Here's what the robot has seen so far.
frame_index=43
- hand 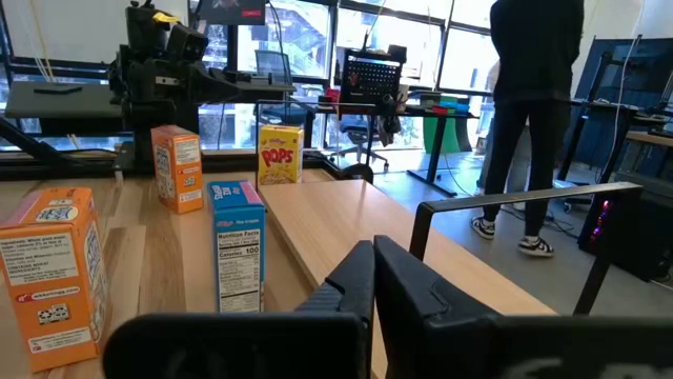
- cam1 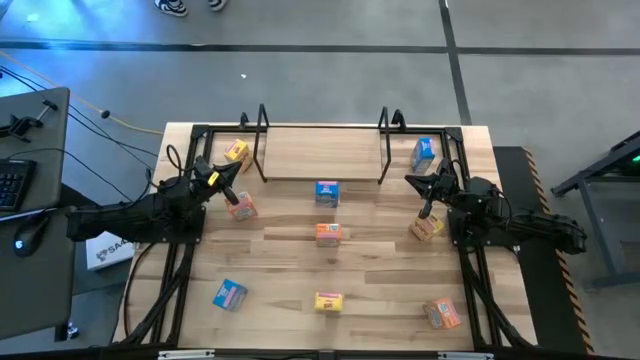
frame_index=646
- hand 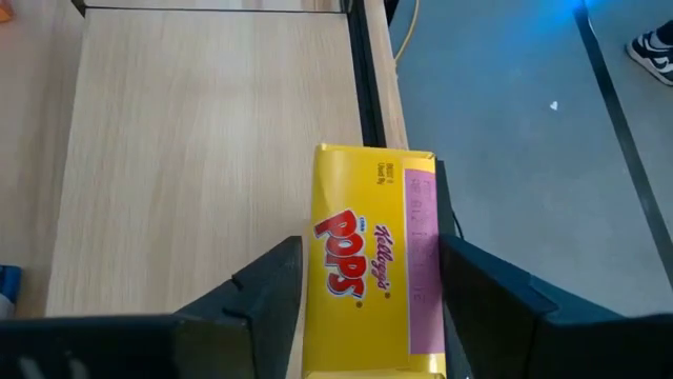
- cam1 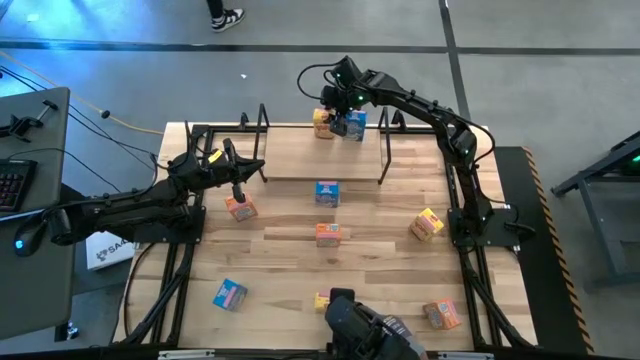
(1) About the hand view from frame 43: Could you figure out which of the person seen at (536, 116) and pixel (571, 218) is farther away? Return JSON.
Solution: {"value": "pixel (571, 218)"}
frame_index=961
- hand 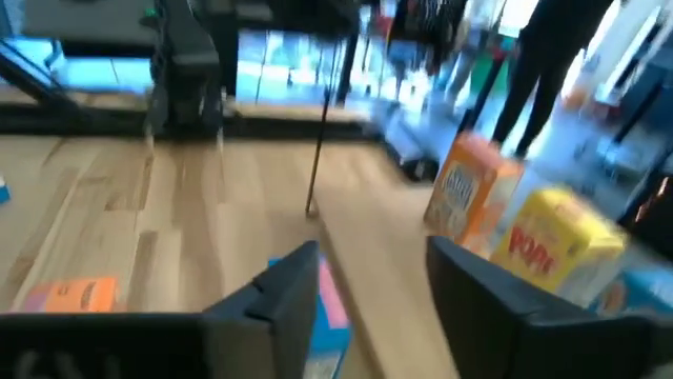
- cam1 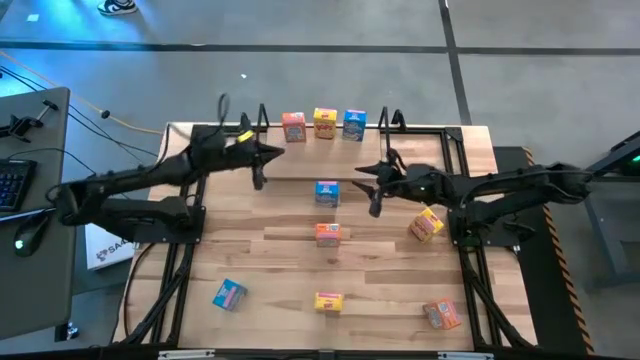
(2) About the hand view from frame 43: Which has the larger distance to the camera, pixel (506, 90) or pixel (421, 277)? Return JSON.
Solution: {"value": "pixel (506, 90)"}
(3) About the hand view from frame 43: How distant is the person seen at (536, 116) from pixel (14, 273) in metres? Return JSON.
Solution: {"value_m": 2.26}
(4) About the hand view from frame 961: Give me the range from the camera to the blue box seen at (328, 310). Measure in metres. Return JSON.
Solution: {"value_m": 0.22}
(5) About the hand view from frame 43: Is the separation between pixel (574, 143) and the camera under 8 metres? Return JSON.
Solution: {"value": true}
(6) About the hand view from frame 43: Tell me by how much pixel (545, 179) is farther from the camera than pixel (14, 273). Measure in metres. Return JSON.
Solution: {"value_m": 1.80}
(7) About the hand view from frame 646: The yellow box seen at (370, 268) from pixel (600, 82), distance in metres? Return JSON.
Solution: {"value_m": 1.86}
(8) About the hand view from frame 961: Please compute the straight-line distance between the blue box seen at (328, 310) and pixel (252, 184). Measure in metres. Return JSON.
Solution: {"value_m": 0.34}
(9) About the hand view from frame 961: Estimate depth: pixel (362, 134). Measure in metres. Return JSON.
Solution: {"value_m": 0.70}
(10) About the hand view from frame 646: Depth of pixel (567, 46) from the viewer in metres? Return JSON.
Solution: {"value_m": 1.50}
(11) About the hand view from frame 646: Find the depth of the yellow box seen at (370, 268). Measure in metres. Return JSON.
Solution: {"value_m": 0.10}
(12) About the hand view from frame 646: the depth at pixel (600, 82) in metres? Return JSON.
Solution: {"value_m": 1.48}
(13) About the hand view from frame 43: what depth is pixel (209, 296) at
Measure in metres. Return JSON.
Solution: {"value_m": 0.36}
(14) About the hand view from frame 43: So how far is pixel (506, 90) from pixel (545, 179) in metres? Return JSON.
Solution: {"value_m": 0.58}
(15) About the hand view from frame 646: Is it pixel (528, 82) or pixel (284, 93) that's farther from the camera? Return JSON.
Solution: {"value": "pixel (528, 82)"}
